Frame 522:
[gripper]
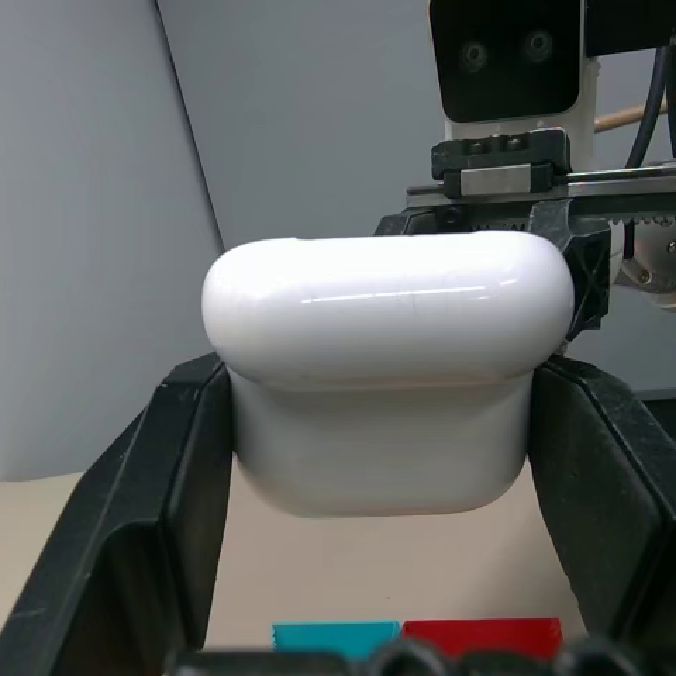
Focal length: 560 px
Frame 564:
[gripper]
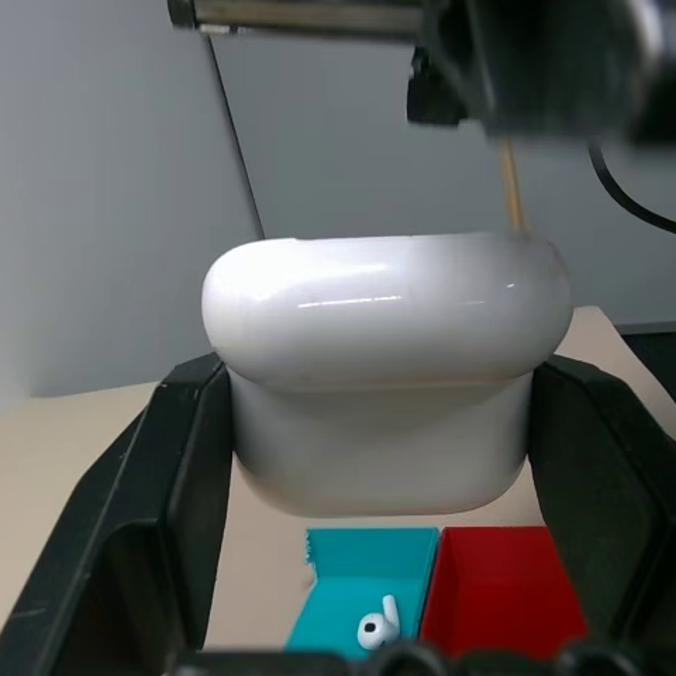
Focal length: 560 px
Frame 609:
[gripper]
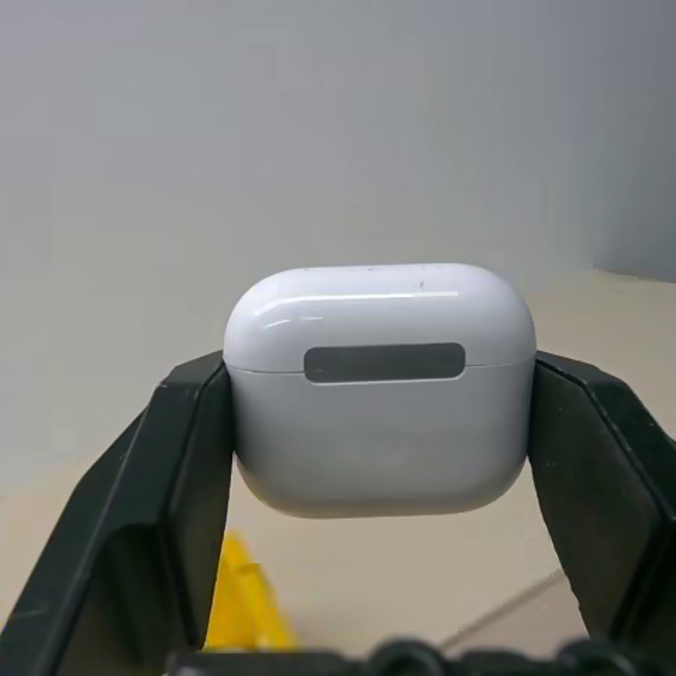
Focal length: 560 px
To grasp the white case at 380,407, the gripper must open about 0.047 metres.
